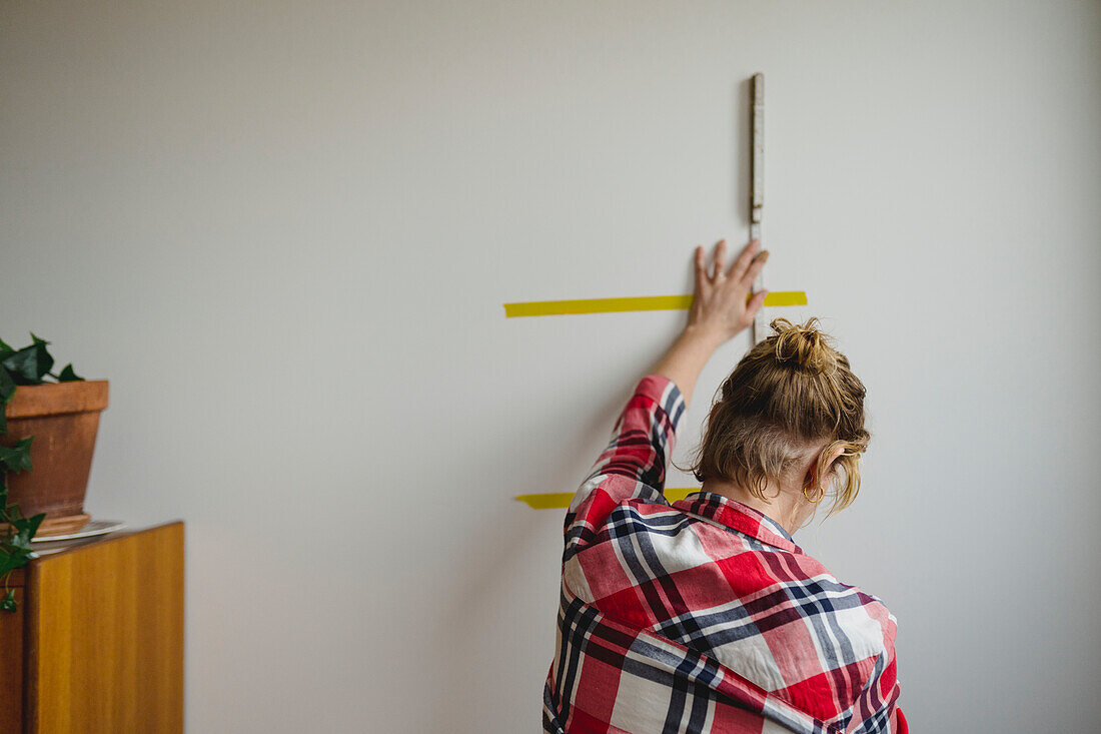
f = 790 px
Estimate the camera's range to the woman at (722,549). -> 0.96 m
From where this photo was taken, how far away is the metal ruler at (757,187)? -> 1.38 m
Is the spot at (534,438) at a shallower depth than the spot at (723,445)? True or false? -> false
